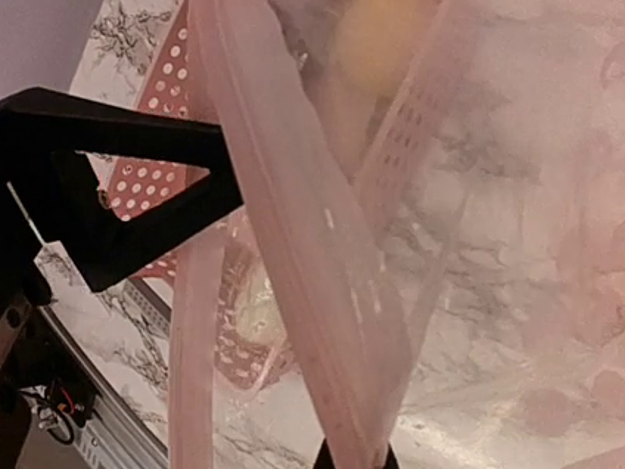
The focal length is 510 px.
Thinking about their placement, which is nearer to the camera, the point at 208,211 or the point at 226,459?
the point at 208,211

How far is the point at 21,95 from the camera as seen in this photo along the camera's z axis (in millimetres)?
133

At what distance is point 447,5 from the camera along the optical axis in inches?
12.11

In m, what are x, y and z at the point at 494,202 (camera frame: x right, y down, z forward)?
(0.115, -0.019, 0.308)

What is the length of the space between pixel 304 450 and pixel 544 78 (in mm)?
329

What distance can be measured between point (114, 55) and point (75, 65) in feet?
0.468

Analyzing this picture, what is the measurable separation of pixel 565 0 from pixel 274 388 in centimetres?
36.1

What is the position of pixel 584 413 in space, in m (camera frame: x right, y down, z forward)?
(0.167, 0.115, 0.274)

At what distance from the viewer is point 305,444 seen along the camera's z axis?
0.388 meters

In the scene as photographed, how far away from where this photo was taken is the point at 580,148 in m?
0.277

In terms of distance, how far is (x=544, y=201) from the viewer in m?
0.291

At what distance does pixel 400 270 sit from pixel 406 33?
6.25 inches

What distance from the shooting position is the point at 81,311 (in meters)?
0.558

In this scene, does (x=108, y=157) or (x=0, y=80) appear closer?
(x=108, y=157)

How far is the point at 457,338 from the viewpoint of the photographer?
1.049ft

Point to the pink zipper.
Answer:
(285, 227)

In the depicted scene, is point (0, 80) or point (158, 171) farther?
point (0, 80)

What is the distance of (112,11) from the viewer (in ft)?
1.782
